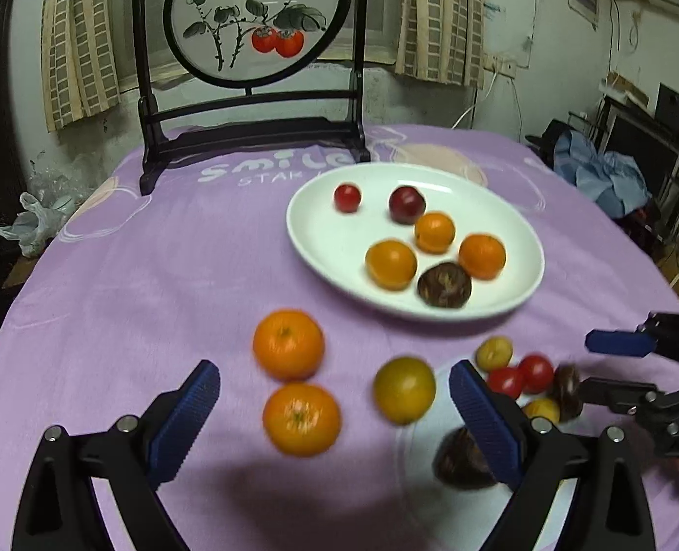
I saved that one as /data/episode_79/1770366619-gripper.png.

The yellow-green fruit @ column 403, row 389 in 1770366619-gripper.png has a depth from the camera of 15.3 cm.
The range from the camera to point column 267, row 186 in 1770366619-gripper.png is 36.0 cm.
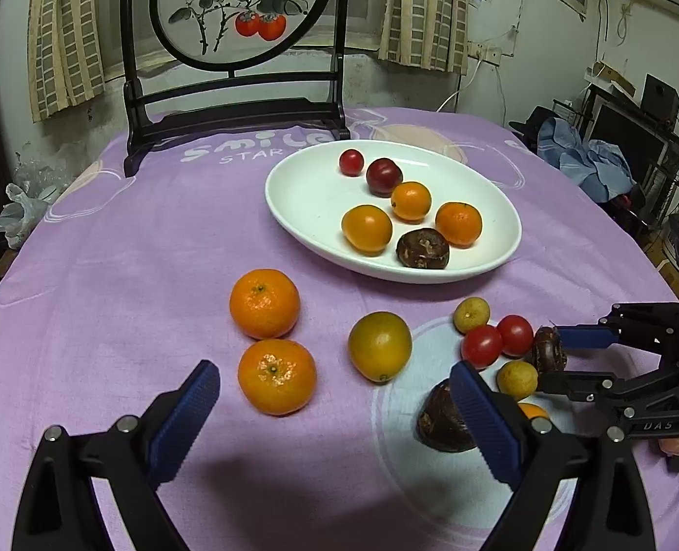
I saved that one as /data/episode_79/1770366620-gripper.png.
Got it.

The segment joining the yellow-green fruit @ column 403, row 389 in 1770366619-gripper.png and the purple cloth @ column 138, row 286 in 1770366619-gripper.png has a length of 23.8 cm.
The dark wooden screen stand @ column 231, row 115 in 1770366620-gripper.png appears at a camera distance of 41.7 cm.
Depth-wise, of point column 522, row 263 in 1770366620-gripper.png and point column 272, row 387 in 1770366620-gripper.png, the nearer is point column 272, row 387 in 1770366620-gripper.png.
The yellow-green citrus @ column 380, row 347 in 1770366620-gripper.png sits 15.9 cm from the camera.
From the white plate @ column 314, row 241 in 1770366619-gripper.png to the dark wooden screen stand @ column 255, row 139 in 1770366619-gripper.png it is 27.4 cm.
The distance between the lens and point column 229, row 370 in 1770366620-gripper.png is 17.0 cm.
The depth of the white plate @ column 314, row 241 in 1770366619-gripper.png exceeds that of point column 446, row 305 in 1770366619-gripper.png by 6.2 cm.
